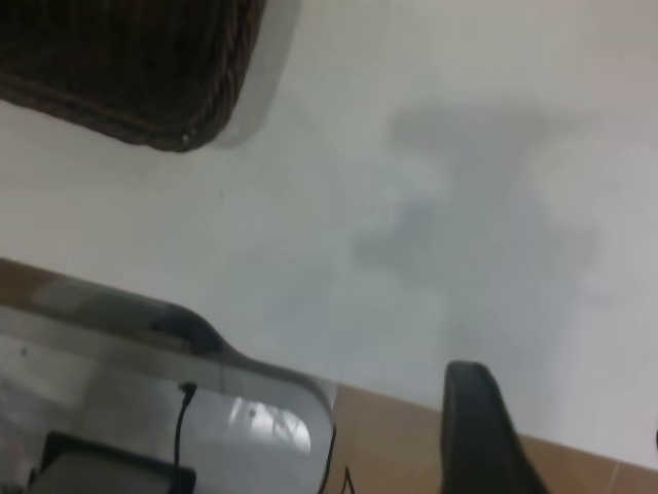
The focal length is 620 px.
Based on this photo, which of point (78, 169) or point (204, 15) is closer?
point (204, 15)

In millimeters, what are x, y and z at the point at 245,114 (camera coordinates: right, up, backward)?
(-53, 94, -427)

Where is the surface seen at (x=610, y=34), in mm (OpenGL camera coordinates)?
(182, 139, -401)

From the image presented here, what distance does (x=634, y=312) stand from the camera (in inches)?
17.09

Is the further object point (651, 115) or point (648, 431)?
point (648, 431)

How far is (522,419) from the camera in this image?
0.453 meters

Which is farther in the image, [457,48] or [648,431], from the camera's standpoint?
[648,431]

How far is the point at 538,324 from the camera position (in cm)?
44.0

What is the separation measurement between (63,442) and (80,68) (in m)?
0.597

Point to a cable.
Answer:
[188, 392]

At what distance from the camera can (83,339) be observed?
32.15 inches

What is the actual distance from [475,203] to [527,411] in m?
0.155

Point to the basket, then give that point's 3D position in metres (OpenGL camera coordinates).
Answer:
[134, 72], at (-0.122, 0.116, -0.406)

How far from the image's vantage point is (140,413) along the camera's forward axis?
0.804 metres

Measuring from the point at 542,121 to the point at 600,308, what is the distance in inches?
5.30

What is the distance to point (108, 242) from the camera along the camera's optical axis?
0.450 meters

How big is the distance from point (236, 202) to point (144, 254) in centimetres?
7.8

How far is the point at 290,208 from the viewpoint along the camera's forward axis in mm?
437

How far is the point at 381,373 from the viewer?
1.490 ft
